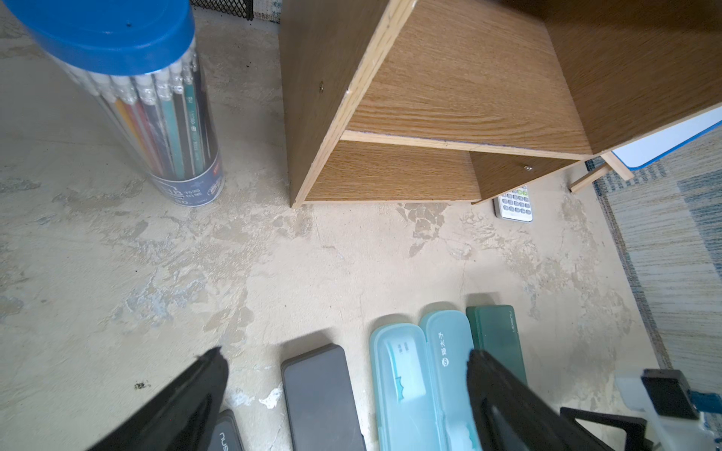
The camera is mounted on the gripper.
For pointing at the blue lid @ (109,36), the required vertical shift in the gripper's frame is up.
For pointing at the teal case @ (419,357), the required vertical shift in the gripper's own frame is down.
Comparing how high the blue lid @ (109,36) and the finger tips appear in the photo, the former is higher.
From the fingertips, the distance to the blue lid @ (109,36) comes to 16.1 centimetres.
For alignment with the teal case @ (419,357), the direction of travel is right.
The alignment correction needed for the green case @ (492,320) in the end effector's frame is 20.4 centimetres to the right and 19.6 centimetres down.
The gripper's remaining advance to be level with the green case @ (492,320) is 19.8 centimetres.
